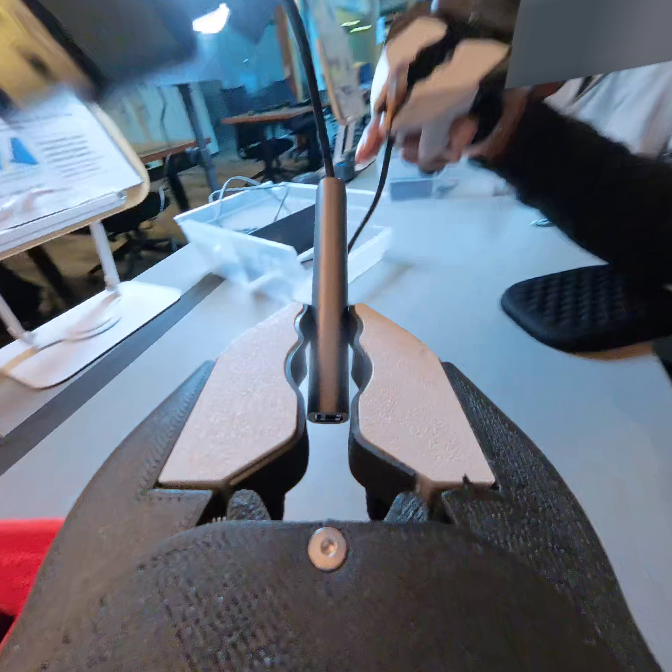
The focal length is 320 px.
the spot at (156, 109) minus the slim dark grey usb hub at pixel (330, 262) depth:
181.4 inches
line length the spot at (640, 440) to the document stand at pixel (31, 180):
25.8 inches
real distance the spot at (626, 414) to the slim dark grey usb hub at pixel (330, 262):
11.9 inches
estimated depth of the white tray at pixel (237, 249):
17.9 inches
